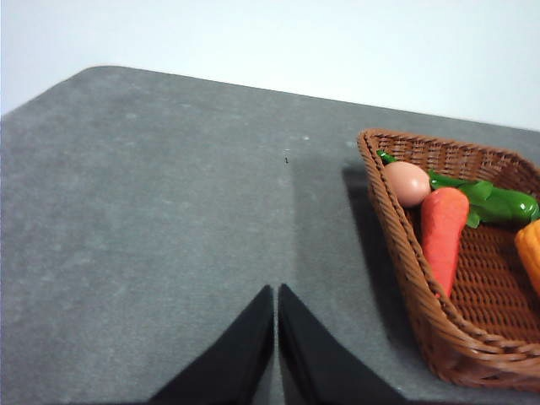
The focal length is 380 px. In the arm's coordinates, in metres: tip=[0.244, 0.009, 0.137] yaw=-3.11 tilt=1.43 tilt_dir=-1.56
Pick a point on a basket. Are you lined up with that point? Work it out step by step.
Basket: pixel (396, 210)
Where the gripper would land if it went straight down: below the picture
Gap right in the picture ≈ 0.097 m
Gap up in the picture ≈ 0.156 m
Picture right, in the arm's axes = (cos(yaw), sin(yaw)) = (cos(-3.11), sin(-3.11)) = (-1.000, -0.032)
Picture up, in the arm's axes = (-sin(yaw), cos(yaw)) = (0.032, -1.000)
Move = gap right * picture right + gap up * picture up = 0.097 * (-1.000, -0.032) + 0.156 * (0.032, -1.000) = (-0.092, -0.159) m
Goal = tip + move = (0.244, 0.009) + (-0.092, -0.159) = (0.152, -0.150) m
Length of the move = sqrt((-0.092)^2 + (-0.159)^2) = 0.184 m
Lined up (within 0.02 m)? 0.184 >= 0.02, so no
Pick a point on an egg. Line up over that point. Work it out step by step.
Egg: pixel (407, 183)
Where the gripper would land if it went straight down: below the picture
Gap right in the picture ≈ 0.138 m
Gap up in the picture ≈ 0.244 m
Picture right, in the arm's axes = (cos(yaw), sin(yaw)) = (cos(-3.11), sin(-3.11)) = (-1.000, -0.032)
Picture up, in the arm's axes = (-sin(yaw), cos(yaw)) = (0.032, -1.000)
Move = gap right * picture right + gap up * picture up = 0.138 * (-1.000, -0.032) + 0.244 * (0.032, -1.000) = (-0.130, -0.248) m
Goal = tip + move = (0.244, 0.009) + (-0.130, -0.248) = (0.114, -0.239) m
Length of the move = sqrt((-0.130)^2 + (-0.248)^2) = 0.280 m
Lined up before moving (within 0.02 m)? 0.280 >= 0.02, so no
